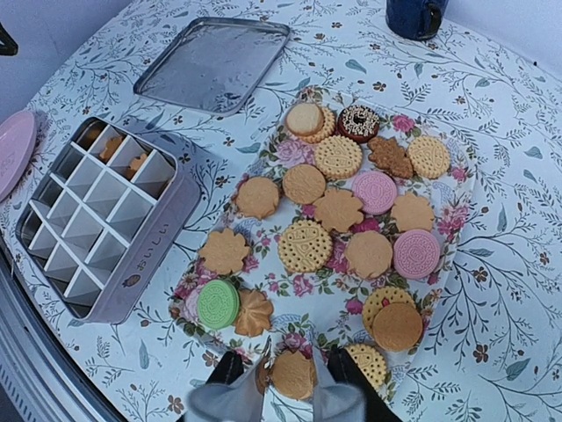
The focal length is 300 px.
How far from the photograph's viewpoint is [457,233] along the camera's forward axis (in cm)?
24.2

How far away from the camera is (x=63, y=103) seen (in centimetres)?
41.7

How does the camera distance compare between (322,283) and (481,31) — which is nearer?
(322,283)

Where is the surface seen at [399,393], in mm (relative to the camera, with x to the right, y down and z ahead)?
(102, 160, 213)

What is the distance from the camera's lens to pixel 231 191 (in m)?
0.304

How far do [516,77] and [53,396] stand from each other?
75.7cm

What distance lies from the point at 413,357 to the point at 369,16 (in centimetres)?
46.2

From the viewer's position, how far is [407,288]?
243 millimetres

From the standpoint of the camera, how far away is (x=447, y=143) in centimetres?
28.2

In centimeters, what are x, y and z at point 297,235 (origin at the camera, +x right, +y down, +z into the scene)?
(1.3, 2.3, 26.2)

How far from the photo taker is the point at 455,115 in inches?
12.03

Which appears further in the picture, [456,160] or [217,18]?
[217,18]

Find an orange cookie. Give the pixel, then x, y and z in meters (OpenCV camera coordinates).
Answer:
(292, 373), at (0.009, 0.135, 0.222)

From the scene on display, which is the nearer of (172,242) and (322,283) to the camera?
(322,283)

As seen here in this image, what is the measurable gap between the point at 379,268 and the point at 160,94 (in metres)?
0.351

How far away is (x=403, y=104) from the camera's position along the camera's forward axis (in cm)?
31.9

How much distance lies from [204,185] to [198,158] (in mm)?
37

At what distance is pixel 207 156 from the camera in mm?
324
